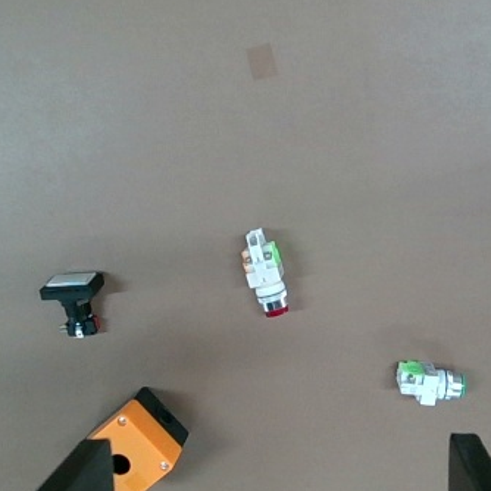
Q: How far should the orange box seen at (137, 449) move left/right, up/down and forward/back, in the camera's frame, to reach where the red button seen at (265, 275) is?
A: 4.6 in to the right / 6.2 in up / 0.4 in forward
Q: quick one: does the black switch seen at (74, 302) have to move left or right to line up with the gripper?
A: right
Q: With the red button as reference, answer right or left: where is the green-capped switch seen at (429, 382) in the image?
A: right
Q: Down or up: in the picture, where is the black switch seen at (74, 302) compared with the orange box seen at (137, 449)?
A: up
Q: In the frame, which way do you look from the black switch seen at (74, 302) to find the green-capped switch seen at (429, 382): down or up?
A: down
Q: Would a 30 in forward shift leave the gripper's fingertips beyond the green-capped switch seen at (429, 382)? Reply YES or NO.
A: YES
